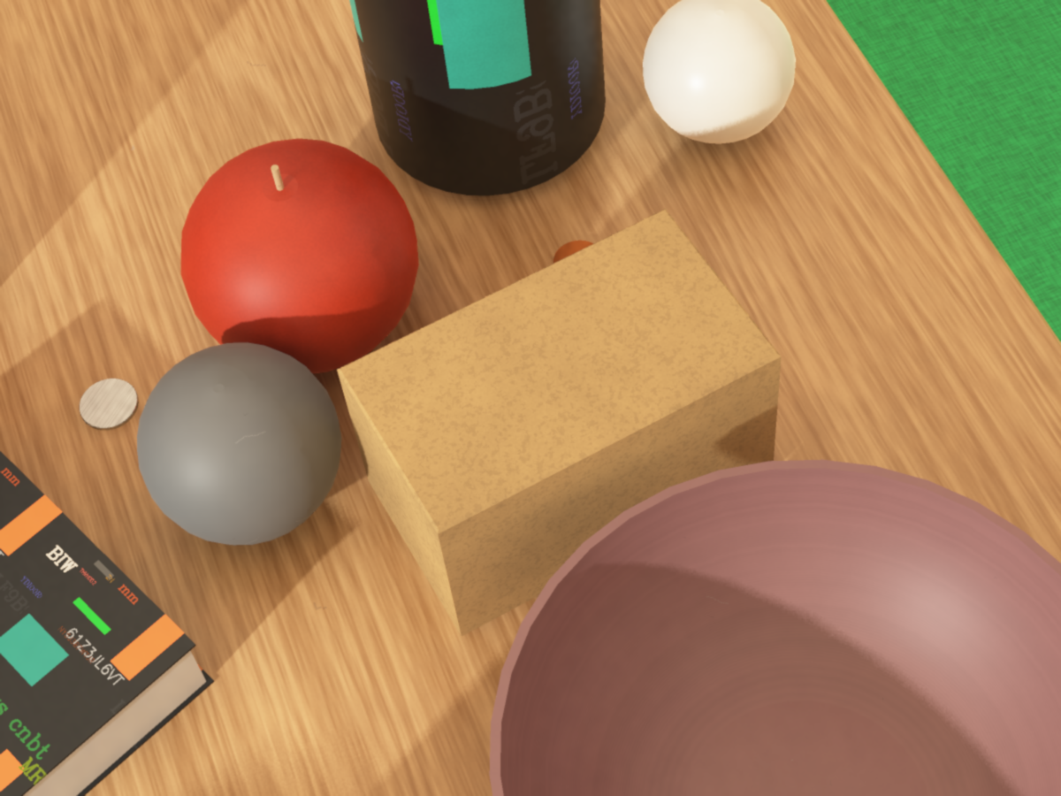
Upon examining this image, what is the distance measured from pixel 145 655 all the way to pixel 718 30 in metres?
0.297

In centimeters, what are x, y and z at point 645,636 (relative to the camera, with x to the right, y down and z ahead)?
(3.6, 7.4, 58.3)

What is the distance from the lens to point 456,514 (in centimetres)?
55.5

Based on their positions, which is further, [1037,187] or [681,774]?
[1037,187]

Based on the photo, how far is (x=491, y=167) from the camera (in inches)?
27.18

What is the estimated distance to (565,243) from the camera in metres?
0.697

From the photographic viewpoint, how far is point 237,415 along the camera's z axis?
1.926 feet

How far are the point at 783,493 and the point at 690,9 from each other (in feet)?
0.663

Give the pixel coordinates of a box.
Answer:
(559,411)

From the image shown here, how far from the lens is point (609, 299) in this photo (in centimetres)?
59.4

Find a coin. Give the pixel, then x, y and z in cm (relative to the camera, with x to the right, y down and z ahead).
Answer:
[109,404], at (-15.0, 0.2, 66.9)

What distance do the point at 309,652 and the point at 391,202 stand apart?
0.504ft

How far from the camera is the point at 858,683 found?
1.926 feet

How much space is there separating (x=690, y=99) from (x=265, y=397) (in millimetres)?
199

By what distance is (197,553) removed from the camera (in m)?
0.636

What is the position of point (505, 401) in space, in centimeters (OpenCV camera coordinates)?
(-0.8, 0.1, 57.6)

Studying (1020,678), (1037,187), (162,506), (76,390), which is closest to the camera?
(1020,678)

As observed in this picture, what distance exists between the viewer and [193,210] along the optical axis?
637 millimetres

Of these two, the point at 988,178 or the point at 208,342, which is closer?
the point at 208,342
